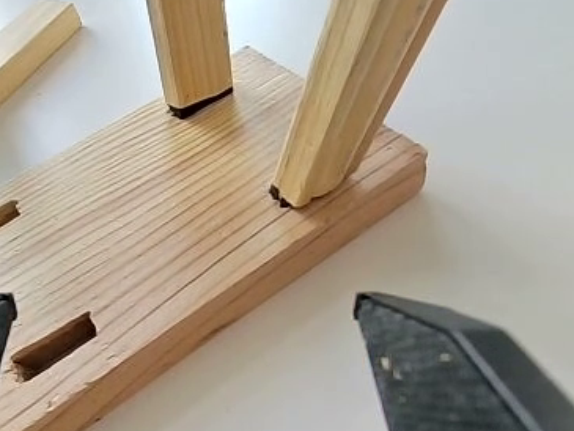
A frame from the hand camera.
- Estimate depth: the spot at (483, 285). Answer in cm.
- around 20.6 centimetres
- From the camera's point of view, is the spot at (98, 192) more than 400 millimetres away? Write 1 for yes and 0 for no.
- 0
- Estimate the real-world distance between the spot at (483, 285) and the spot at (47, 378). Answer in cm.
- around 17.4 centimetres
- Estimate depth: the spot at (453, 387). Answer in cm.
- around 7.2 centimetres
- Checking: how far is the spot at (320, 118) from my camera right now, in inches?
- around 7.0 inches
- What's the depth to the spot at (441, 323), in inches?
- around 3.1 inches
